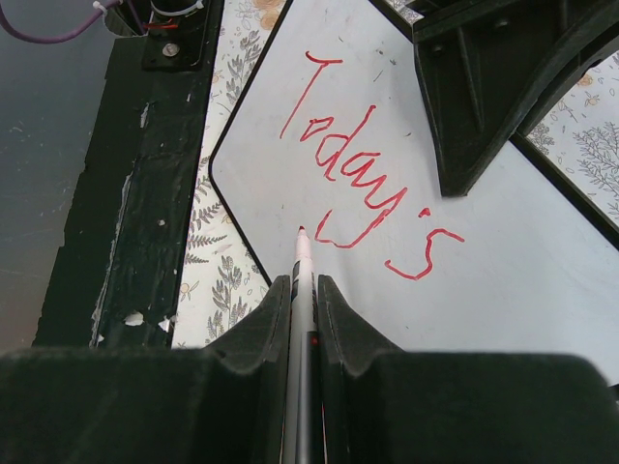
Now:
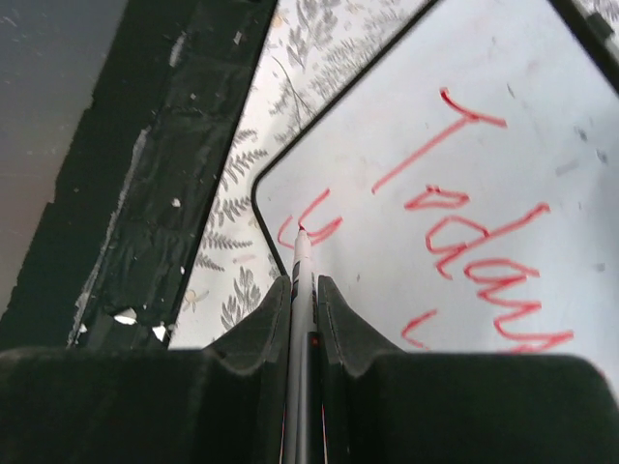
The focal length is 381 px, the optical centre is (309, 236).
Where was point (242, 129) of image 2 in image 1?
[202, 156]
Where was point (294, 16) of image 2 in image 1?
[227, 73]
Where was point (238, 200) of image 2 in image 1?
[210, 207]
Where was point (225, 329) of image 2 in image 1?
[218, 307]
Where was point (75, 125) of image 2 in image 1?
[74, 186]
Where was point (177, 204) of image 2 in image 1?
[163, 223]
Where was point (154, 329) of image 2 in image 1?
[159, 323]
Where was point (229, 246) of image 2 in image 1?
[209, 242]
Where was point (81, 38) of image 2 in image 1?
[71, 126]
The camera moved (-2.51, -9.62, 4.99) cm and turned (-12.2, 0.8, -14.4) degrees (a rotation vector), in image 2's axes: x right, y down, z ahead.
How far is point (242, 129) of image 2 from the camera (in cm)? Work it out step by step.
Match in image 1: (202, 156)
Lens distortion: small
With the camera's turn undone = (202, 156) rotated by (12.2, -0.8, 14.4) degrees = (223, 38)
Shift in y = 38 − 129 = -91 px
Pixels from centre = 38 − 236 = -198 px
Depth = (focal length × move down − pixels from centre × move ahead) ÷ shift = (381 × (-9.62) − (-198) × 4.99) ÷ (-91) = (-3665.22 − (-988.02)) ÷ (-91) = -2677.2 ÷ (-91) = 29.4 cm
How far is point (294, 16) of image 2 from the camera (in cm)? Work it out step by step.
Match in image 1: (227, 73)
Lens distortion: small
With the camera's turn undone = (227, 73) rotated by (12.2, -0.8, 14.4) degrees = (270, -53)
Shift in y = -53 − 16 = -69 px
Pixels from centre = -53 − 236 = -289 px
Depth = (focal length × move down − pixels from centre × move ahead) ÷ shift = (381 × (-9.62) − (-289) × 4.99) ÷ (-69) = (-3665.22 − (-1442.11)) ÷ (-69) = -2223.11 ÷ (-69) = 32.2 cm
